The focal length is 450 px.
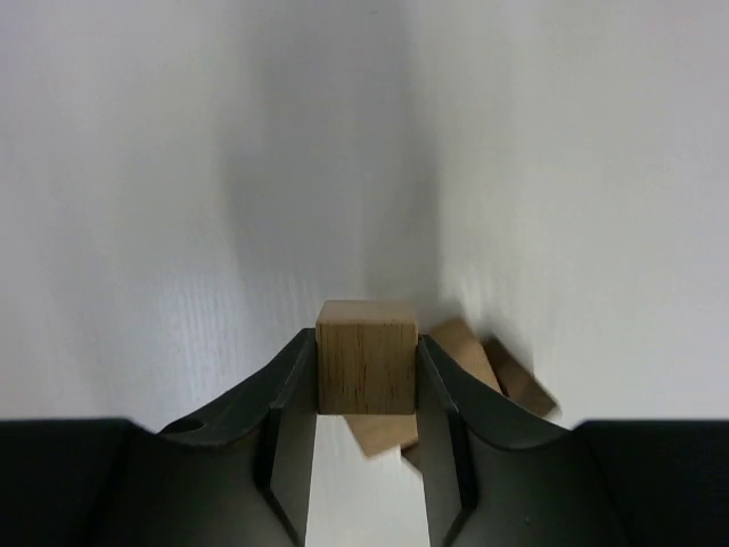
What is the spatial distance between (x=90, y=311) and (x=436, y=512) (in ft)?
0.564

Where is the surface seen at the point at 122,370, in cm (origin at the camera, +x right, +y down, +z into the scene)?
(-11.2, 4.1, 19.9)

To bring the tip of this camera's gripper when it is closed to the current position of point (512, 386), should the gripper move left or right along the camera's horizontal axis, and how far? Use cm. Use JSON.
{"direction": "right", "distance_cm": 5.7}

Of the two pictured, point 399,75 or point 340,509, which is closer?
point 399,75

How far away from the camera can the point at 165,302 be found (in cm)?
19.3

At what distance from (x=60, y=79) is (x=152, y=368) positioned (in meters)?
0.124

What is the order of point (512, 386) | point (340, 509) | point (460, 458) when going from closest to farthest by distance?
1. point (460, 458)
2. point (512, 386)
3. point (340, 509)

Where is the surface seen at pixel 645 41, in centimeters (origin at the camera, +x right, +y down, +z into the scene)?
(10.9, -9.5, 17.7)

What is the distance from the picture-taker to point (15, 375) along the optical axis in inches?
7.79

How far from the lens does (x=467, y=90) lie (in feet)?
0.588

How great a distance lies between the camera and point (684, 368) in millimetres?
205

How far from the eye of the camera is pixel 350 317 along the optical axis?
0.132m

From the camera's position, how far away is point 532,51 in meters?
0.177

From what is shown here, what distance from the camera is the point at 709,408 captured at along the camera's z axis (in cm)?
21.0

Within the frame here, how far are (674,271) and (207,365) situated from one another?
21.1 cm

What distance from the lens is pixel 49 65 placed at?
0.173m

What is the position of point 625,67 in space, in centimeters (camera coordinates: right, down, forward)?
(10.2, -8.5, 17.9)

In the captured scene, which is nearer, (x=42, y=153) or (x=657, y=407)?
(x=42, y=153)

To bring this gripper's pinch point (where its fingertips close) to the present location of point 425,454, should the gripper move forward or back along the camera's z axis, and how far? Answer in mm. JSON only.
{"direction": "back", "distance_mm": 38}

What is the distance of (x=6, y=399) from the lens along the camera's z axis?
0.200m

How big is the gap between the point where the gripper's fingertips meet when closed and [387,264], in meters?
0.052

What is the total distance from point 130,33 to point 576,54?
176mm

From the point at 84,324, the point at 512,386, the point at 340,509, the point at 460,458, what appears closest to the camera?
the point at 460,458

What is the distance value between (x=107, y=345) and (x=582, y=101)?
22.7cm

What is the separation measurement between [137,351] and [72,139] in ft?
0.302

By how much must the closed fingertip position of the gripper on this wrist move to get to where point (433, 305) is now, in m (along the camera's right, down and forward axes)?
(0.029, -0.010, 0.048)

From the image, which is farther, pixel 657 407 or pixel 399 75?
pixel 657 407
